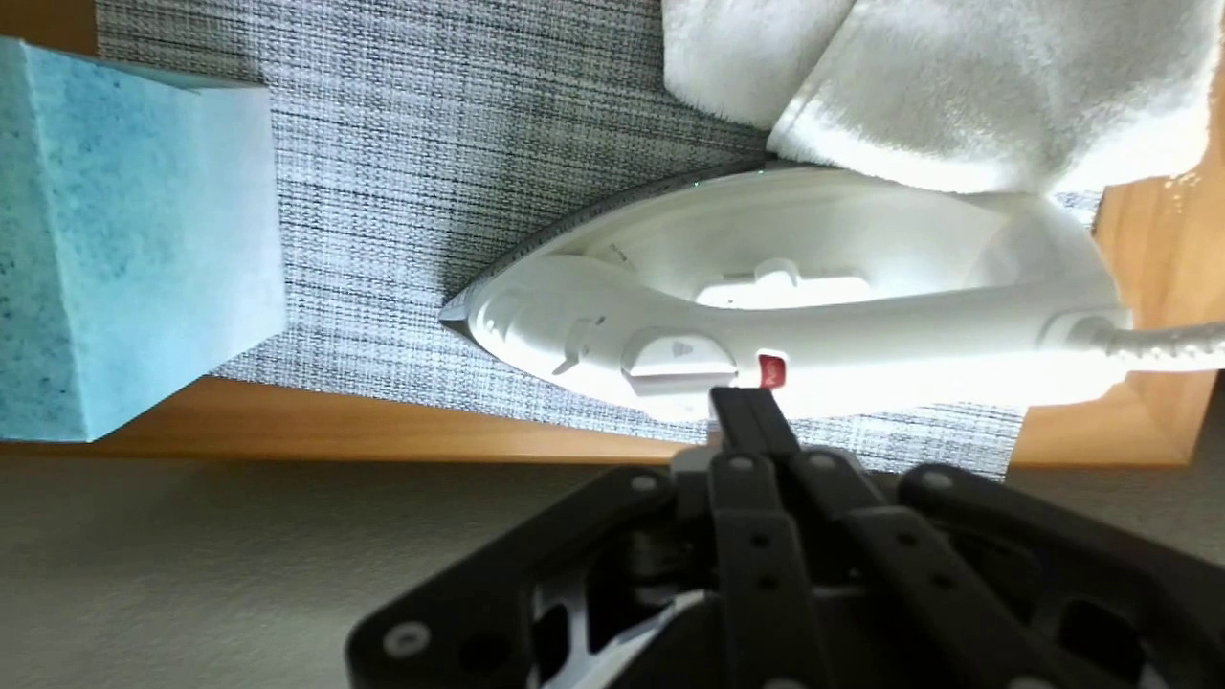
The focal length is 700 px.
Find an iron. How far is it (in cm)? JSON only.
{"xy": [909, 329], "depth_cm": 20.9}
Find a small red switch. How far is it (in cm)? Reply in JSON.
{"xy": [771, 370], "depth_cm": 20.5}
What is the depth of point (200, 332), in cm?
25.3
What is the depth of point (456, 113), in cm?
30.4
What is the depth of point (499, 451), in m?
0.351
